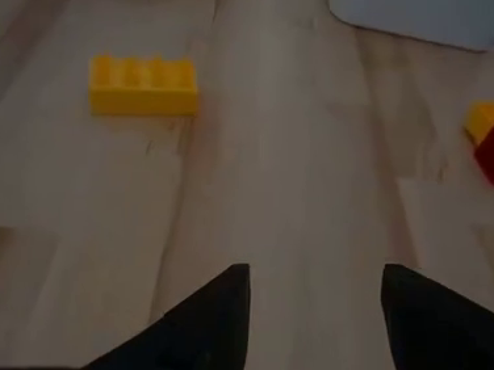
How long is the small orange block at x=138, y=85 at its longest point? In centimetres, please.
Around 6.2 centimetres, longest side.
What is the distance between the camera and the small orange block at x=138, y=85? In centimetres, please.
The small orange block at x=138, y=85 sits about 25.7 centimetres away.
